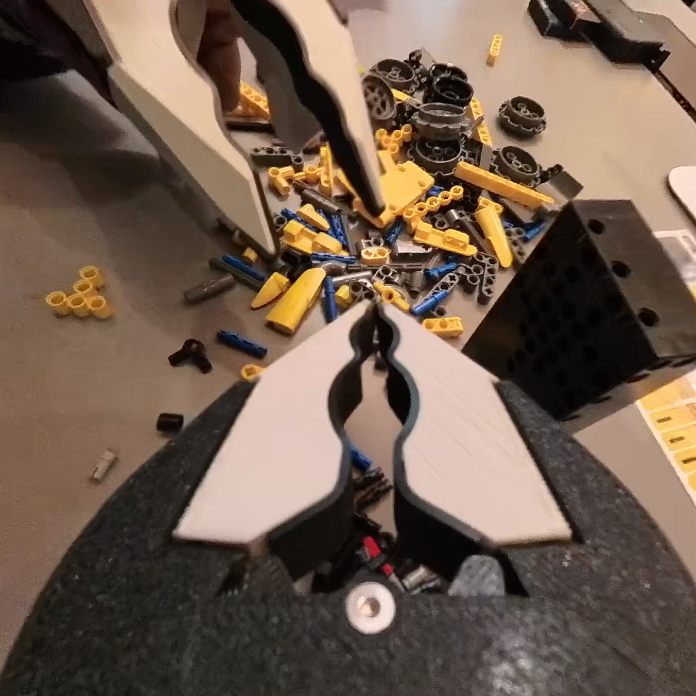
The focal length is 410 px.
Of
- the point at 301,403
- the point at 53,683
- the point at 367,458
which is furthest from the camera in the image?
the point at 367,458

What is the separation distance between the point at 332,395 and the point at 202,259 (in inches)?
6.27

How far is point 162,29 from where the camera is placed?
0.125 meters

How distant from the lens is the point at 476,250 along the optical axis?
244mm

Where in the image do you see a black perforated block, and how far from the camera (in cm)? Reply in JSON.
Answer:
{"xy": [583, 312], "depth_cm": 12.0}

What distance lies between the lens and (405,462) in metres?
0.076

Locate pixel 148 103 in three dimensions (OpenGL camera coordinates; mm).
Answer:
(-56, 69, -122)

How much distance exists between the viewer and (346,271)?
0.743 feet

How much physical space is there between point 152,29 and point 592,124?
36.3cm

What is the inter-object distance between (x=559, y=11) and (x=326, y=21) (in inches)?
16.55

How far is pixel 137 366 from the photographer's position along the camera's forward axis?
0.191 m

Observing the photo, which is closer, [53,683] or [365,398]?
[53,683]

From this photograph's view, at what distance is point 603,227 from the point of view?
0.119 meters

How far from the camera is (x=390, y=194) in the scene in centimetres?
24.3

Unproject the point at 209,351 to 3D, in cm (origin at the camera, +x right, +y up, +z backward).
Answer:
(-6.3, -0.2, -19.9)

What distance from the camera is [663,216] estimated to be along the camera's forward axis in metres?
0.294

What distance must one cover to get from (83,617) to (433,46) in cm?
45.2

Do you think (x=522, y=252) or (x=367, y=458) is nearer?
(x=367, y=458)
